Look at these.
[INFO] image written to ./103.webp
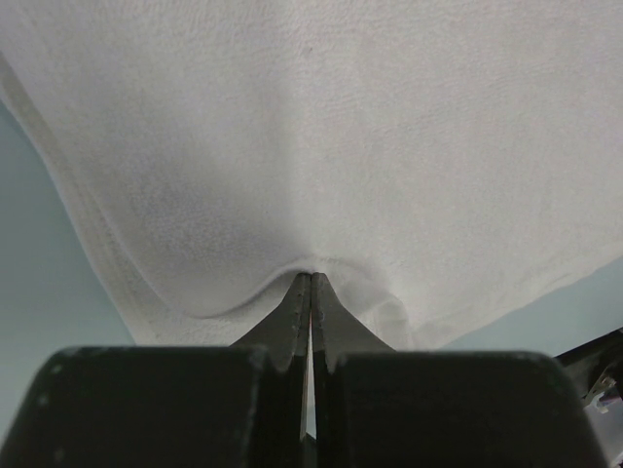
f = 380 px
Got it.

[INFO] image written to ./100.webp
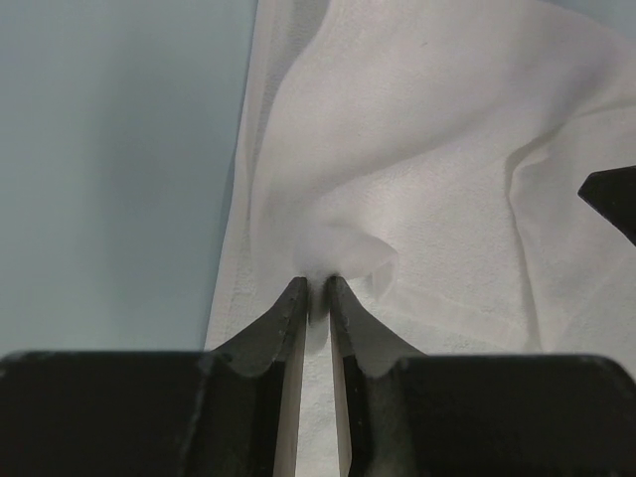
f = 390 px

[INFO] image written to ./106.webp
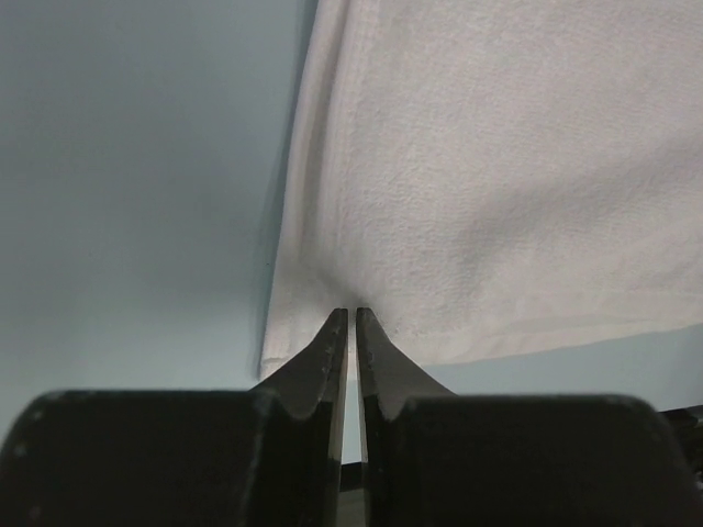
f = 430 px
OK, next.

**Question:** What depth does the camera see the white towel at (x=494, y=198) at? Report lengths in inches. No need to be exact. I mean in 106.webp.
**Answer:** 7 in

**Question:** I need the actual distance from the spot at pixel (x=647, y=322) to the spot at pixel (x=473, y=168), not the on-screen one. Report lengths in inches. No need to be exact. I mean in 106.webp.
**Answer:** 7 in

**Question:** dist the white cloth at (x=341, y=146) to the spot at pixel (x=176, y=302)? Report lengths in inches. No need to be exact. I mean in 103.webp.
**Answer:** 3 in

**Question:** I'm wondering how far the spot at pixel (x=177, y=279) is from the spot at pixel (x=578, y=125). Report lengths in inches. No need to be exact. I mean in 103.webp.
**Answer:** 7 in

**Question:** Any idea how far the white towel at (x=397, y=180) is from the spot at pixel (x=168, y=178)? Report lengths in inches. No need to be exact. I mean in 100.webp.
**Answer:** 4 in

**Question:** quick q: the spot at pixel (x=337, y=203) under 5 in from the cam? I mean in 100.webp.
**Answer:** no

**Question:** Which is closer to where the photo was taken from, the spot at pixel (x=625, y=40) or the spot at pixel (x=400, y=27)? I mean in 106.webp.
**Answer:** the spot at pixel (x=400, y=27)

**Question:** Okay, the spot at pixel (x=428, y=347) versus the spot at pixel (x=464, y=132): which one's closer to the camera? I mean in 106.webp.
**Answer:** the spot at pixel (x=464, y=132)

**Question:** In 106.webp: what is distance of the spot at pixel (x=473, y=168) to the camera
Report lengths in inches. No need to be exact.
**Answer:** 6 in

